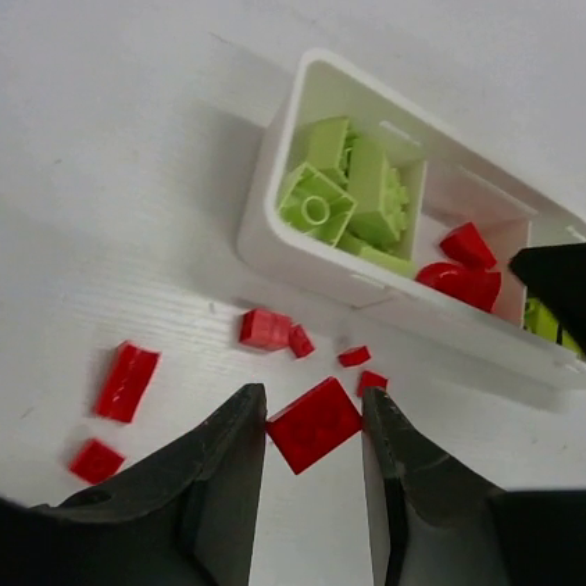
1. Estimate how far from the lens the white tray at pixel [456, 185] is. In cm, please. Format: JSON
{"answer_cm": 31.9}
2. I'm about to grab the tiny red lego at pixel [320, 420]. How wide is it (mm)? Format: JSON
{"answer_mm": 17}
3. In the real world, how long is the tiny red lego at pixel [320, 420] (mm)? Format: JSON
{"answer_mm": 24}
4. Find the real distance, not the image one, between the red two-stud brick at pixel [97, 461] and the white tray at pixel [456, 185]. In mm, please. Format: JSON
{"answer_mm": 239}
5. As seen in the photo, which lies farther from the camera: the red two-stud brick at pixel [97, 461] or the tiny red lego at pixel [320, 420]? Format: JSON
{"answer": "red two-stud brick"}
